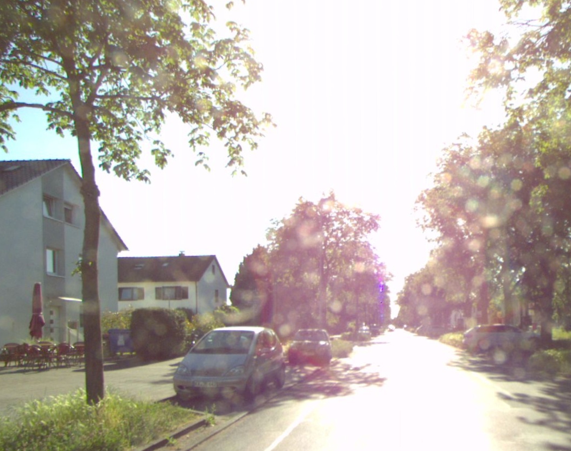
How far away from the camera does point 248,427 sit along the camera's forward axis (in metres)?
8.34

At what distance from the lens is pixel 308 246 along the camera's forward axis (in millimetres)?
26771

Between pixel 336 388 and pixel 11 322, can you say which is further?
pixel 11 322

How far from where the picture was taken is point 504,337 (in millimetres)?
25801

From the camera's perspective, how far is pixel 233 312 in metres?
55.2

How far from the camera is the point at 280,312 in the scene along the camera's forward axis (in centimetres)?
4593

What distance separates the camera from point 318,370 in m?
17.8

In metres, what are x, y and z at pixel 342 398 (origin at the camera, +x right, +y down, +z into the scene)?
(1.31, 3.90, 10.74)

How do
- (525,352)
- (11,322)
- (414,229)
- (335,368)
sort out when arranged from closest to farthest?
(335,368) < (525,352) < (11,322) < (414,229)

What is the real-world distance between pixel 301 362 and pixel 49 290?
43.7 ft

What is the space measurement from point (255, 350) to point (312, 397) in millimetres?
1726

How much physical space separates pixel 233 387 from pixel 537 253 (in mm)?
14462

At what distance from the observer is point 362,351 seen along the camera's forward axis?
93.6 feet

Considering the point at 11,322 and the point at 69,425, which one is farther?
the point at 11,322

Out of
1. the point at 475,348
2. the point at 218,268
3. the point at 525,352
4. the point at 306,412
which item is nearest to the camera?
the point at 306,412

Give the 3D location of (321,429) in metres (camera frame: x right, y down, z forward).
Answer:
(0.57, 3.26, 7.57)

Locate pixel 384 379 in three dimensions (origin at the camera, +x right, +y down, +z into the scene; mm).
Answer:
(2935, 4484, 13893)

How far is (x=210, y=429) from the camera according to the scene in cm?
804

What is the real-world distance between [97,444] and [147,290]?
151 ft

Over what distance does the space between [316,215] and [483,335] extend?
11.6m

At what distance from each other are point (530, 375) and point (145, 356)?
1504 cm

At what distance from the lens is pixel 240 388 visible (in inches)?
401

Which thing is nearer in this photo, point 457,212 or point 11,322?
point 457,212
